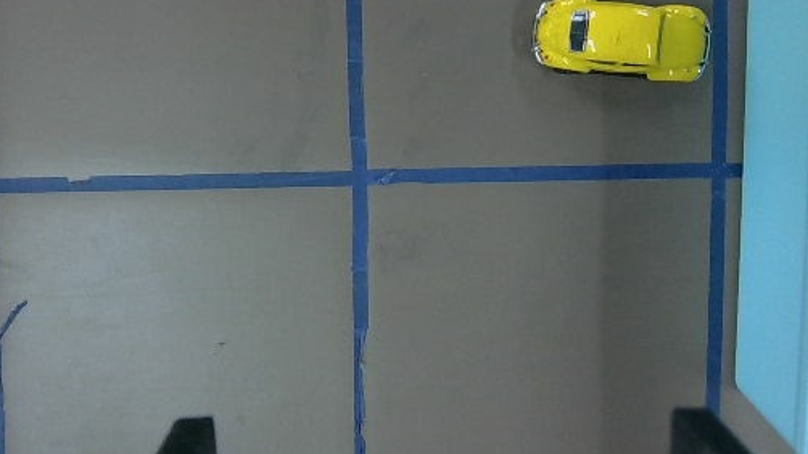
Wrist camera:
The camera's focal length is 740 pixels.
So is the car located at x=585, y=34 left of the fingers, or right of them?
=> right
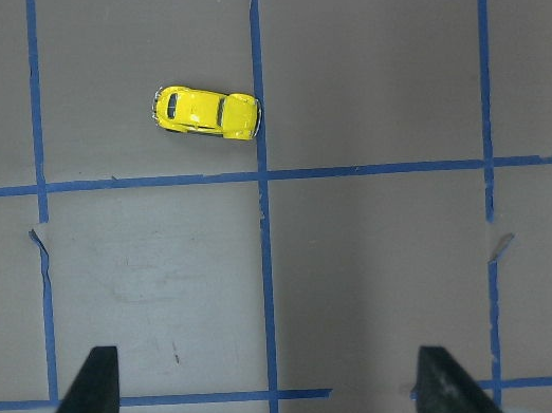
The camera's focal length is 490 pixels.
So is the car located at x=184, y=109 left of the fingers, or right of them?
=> left
